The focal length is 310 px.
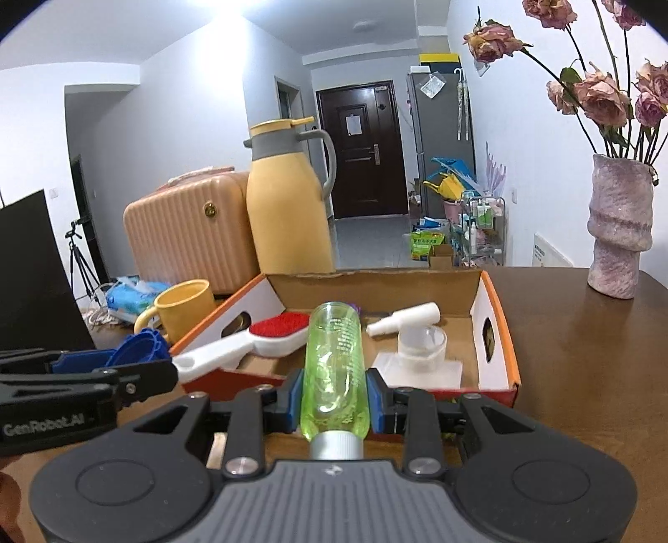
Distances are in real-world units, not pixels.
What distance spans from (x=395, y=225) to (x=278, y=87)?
93.58 inches

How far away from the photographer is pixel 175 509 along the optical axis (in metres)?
0.039

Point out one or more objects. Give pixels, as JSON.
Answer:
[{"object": "green clear bottle", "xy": [334, 354]}, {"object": "white spray bottle", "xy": [404, 320]}, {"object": "black panel", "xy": [34, 272]}, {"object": "clear-lidded white container", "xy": [421, 347]}]

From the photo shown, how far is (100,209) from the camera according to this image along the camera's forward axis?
10.468ft

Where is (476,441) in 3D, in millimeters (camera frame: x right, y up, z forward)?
(35, -34, 66)

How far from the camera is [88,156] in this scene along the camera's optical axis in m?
2.850

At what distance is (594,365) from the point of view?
0.266 metres

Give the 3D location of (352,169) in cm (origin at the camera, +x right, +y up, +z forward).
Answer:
(24.7, 194.8, 430.9)

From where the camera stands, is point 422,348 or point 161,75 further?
point 161,75

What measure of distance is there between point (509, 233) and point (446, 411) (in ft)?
6.396

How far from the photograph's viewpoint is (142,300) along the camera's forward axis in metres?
0.491

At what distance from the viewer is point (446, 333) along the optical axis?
38.2cm

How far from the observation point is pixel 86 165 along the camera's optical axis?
114.92 inches

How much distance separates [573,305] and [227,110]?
2.951 metres

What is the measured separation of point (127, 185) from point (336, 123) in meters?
3.019

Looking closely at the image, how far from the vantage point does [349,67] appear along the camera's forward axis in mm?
3586

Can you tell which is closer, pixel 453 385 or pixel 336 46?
pixel 453 385

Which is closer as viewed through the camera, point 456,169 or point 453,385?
point 453,385
